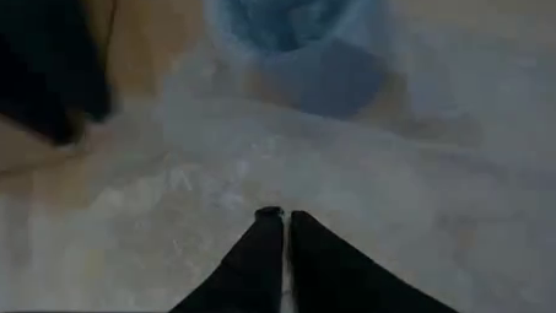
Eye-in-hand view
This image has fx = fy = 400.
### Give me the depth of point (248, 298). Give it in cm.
6.0 cm

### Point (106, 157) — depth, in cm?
36.4 cm

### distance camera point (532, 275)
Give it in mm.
212 mm

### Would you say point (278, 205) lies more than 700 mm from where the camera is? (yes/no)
no

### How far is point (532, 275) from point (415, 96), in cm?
12.0 cm

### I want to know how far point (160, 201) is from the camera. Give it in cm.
32.2 cm

